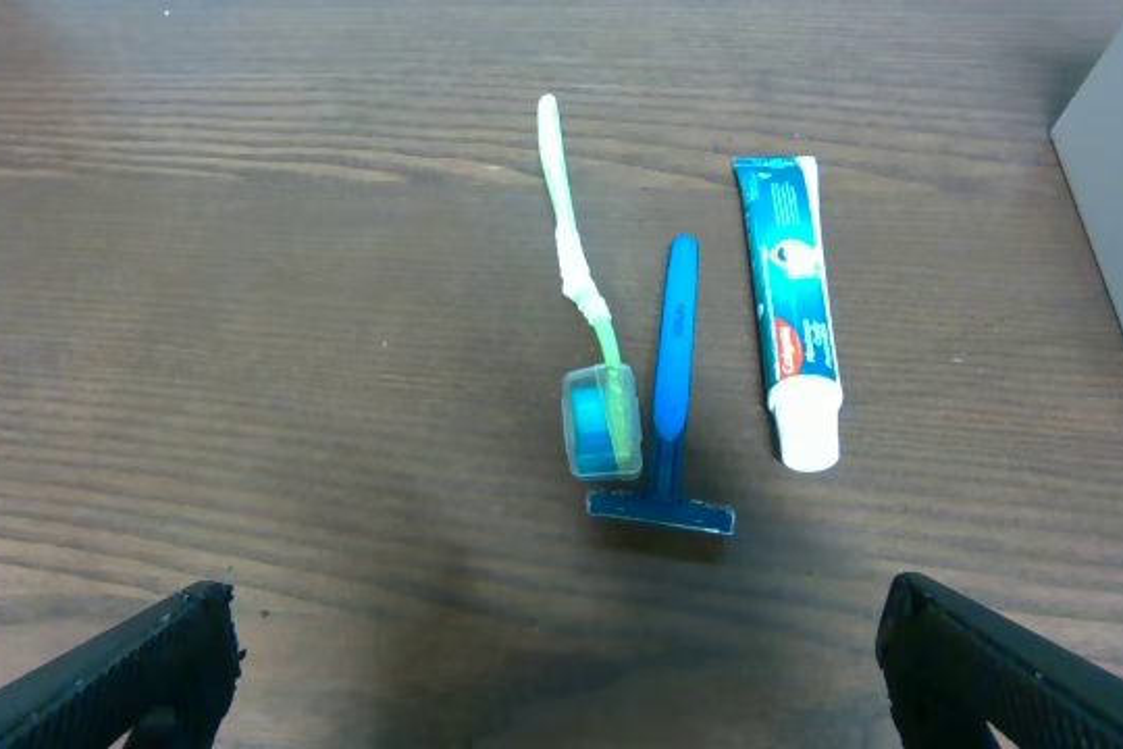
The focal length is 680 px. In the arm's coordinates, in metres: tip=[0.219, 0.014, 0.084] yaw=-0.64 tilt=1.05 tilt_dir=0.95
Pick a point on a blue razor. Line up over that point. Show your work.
Blue razor: at (656, 506)
Spot straight below the gripper: (551, 714)
Error right in the image ≈ 0.031 m
Error up in the image ≈ 0.053 m
Image right, in the arm's axes = (cos(yaw), sin(yaw)) = (cos(-0.64), sin(-0.64)) = (0.802, -0.597)
Image up, in the arm's axes = (-sin(yaw), cos(yaw)) = (0.597, 0.802)
Move = error right * image right + error up * image up = 0.031 * (0.802, -0.597) + 0.053 * (0.597, 0.802) = (0.057, 0.024) m
Target = tip + move = (0.219, 0.014) + (0.057, 0.024) = (0.276, 0.038) m
Length of the move = sqrt(0.057^2 + 0.024^2) = 0.062 m
Lined up already (within 0.02 m)? 0.062 >= 0.02, so no
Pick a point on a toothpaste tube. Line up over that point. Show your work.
Toothpaste tube: at (776, 177)
Spot straight below the gripper: (551, 714)
Error right in the image ≈ 0.086 m
Error up in the image ≈ 0.180 m
Image right, in the arm's axes = (cos(yaw), sin(yaw)) = (cos(-0.64), sin(-0.64)) = (0.802, -0.597)
Image up, in the arm's axes = (-sin(yaw), cos(yaw)) = (0.597, 0.802)
Move = error right * image right + error up * image up = 0.086 * (0.802, -0.597) + 0.180 * (0.597, 0.802) = (0.176, 0.093) m
Target = tip + move = (0.219, 0.014) + (0.176, 0.093) = (0.395, 0.107) m
Length of the move = sqrt(0.176^2 + 0.093^2) = 0.199 m
Lined up already (within 0.02 m)? 0.199 >= 0.02, so no
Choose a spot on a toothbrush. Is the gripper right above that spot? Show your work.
Toothbrush: at (577, 281)
Spot straight below the gripper: (551, 714)
Error right in the image ≈ 0.010 m
Error up in the image ≈ 0.144 m
Image right, in the arm's axes = (cos(yaw), sin(yaw)) = (cos(-0.64), sin(-0.64)) = (0.802, -0.597)
Image up, in the arm's axes = (-sin(yaw), cos(yaw)) = (0.597, 0.802)
Move = error right * image right + error up * image up = 0.010 * (0.802, -0.597) + 0.144 * (0.597, 0.802) = (0.094, 0.110) m
Target = tip + move = (0.219, 0.014) + (0.094, 0.110) = (0.313, 0.124) m
Length of the move = sqrt(0.094^2 + 0.110^2) = 0.145 m
Lined up (within 0.02 m)? 0.145 >= 0.02, so no
